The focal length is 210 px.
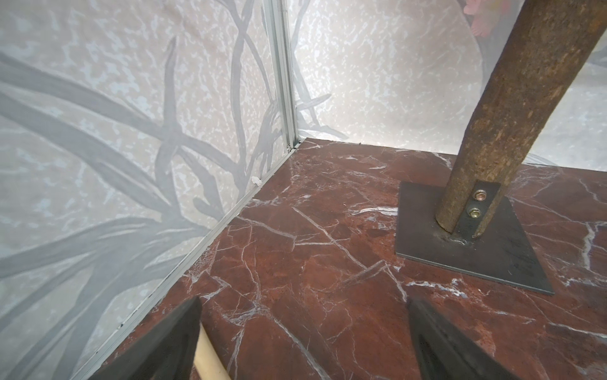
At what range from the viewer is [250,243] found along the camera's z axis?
290 mm

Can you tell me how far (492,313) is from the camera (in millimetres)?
200

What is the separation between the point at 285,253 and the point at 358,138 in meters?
0.34

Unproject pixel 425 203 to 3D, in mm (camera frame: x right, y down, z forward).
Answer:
(179, 20, 312)

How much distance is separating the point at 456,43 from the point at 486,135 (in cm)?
25.0

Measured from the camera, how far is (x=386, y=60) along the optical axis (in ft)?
1.33

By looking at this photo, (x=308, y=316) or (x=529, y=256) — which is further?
(x=529, y=256)

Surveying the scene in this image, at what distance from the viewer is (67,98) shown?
20.1cm

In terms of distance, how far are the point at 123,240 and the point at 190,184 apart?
0.11 meters

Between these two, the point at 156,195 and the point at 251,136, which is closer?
the point at 156,195

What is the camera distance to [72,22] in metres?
0.20

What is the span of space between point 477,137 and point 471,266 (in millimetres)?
129

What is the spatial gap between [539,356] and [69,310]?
1.461 feet

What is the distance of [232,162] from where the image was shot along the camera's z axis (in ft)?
1.33

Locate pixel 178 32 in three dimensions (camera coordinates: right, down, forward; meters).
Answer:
(-0.163, -0.193, 0.280)

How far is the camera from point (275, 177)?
404 millimetres

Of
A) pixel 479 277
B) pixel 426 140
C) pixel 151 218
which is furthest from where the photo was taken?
pixel 426 140

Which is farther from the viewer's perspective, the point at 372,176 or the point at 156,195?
the point at 372,176

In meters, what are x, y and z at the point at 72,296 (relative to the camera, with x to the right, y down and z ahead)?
(-0.246, 0.108, 0.228)

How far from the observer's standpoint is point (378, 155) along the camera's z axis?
43.3 cm

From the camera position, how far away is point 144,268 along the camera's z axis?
288 millimetres

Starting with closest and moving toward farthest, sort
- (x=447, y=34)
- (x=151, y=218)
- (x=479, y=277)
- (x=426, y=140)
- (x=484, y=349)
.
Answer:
1. (x=484, y=349)
2. (x=479, y=277)
3. (x=151, y=218)
4. (x=447, y=34)
5. (x=426, y=140)

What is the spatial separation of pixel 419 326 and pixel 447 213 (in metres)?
0.22
